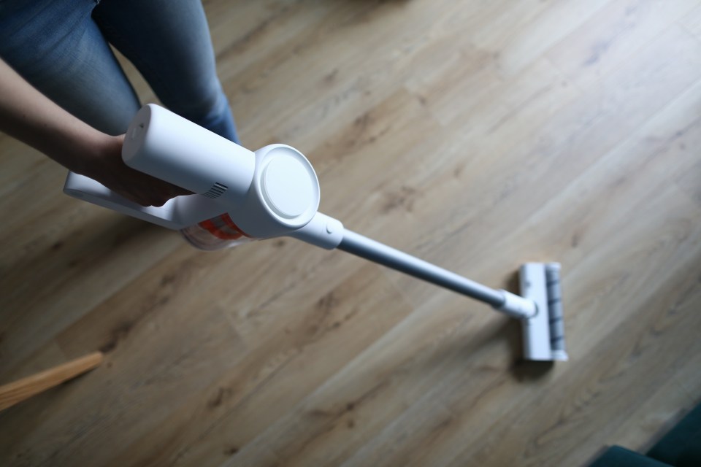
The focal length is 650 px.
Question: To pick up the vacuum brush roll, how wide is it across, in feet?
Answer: 0.1

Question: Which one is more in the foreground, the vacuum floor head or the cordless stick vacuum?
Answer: cordless stick vacuum

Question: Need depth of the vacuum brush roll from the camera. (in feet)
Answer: 5.0

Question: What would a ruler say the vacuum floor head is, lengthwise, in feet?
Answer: 0.8

